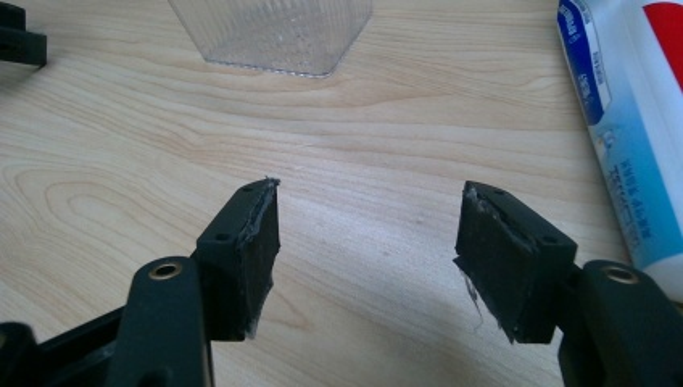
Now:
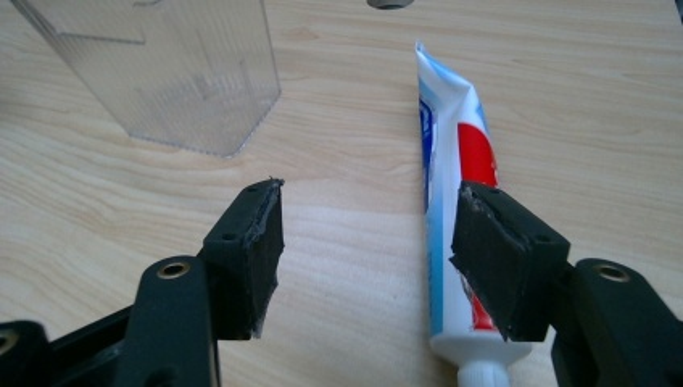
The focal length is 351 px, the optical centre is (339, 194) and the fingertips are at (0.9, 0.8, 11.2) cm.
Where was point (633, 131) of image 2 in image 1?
out of view
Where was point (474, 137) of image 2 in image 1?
[678, 18]
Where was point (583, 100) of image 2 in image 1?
out of view
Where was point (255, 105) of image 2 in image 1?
[345, 24]
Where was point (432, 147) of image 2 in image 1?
[591, 48]
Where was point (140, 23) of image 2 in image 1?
out of view
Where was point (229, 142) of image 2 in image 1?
[320, 63]
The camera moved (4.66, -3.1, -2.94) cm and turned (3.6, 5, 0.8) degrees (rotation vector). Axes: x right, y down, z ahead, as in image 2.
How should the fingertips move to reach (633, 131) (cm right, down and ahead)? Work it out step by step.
In image 1: out of view, so can't triangulate
Depth ~ 21.9 cm
Right of the camera ~ 18.6 cm
Down from the camera ~ -4.0 cm
From the fingertips = (right, down, depth) - fingertips = (18.6, -4.0, 21.9) - (0.9, 0.8, 11.2) = (17.7, -4.8, 10.7) cm
Between the fingers? no
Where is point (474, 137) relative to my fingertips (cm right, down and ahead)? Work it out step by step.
In image 1: (678, 18)
Lens distortion: small
Corrected for the turn = (678, 18) rotated by (-3.6, -5, -0.8) degrees = (613, 52)
Parallax in x = 613 - 474 = 139 px
Pixels from centre = 613 - 339 = 274 px
Depth = (focal length * move right - pixels from centre * move ahead) / parallax = (351 * 4.66 - 274 * (-2.94)) / 139 = (1635.66 - (-805.56)) / 139 = 2441.22 / 139 = 17.6 cm
Right of the camera = (x - centre x) * depth / focal length = (474 - 339) * 17.6 / 351 = 6.8 cm
Down from the camera = (y - centre y) * depth / focal length = (137 - 194) * 17.6 / 351 = -2.9 cm
From the fingertips = (right, down, depth) - fingertips = (6.8, -2.9, 17.6) - (0.9, 0.8, 11.2) = (5.9, -3.7, 6.4) cm
Between the fingers? no
